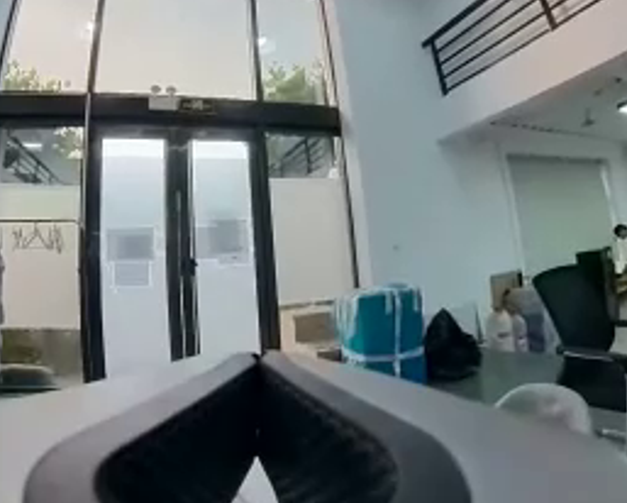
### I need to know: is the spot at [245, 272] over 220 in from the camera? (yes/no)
No

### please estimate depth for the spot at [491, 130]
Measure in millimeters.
Maybe 4241 mm.

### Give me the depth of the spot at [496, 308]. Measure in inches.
Its depth is about 161.0 in.

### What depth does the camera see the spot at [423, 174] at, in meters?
The camera is 3.766 m from the spot at [423, 174].

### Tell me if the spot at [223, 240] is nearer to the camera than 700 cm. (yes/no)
Yes

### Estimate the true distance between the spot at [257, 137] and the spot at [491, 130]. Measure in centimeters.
Around 293.0 cm, point to point.

